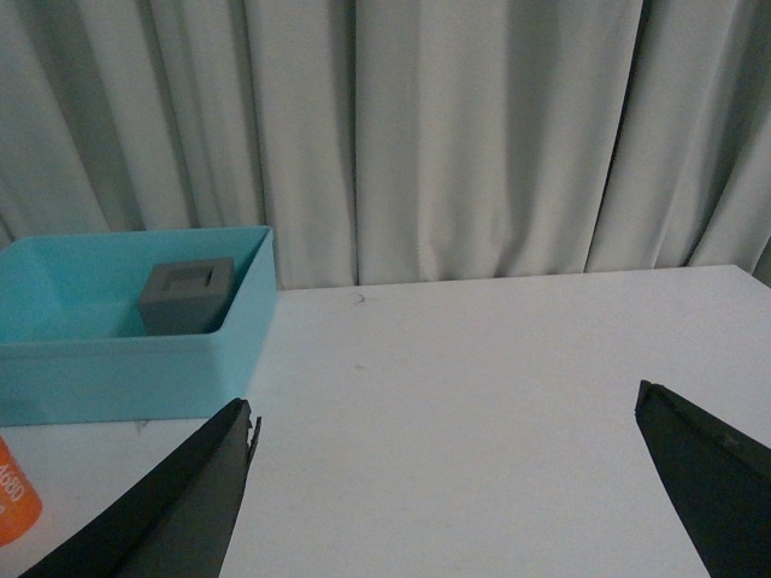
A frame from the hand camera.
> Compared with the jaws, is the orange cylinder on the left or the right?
left
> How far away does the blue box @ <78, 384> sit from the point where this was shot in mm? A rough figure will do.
432
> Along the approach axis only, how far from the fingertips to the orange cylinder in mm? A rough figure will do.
146
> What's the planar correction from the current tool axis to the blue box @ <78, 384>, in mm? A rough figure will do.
288 to the left, then 217 down
